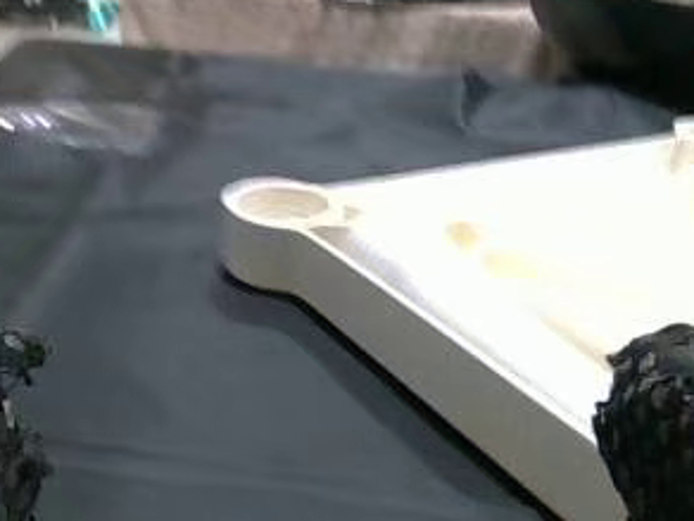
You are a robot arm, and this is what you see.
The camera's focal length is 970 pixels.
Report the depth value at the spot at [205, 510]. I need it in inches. 12.4 in.
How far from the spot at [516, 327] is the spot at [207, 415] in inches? 4.8 in.
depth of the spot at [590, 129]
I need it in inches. 28.6 in.
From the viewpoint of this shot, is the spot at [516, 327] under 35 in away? Yep.
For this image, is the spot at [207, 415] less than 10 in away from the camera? Nope.
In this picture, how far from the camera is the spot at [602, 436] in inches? 4.2 in.
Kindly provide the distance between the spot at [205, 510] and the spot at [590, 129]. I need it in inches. 19.7 in.
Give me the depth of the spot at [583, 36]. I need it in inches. 35.1 in.
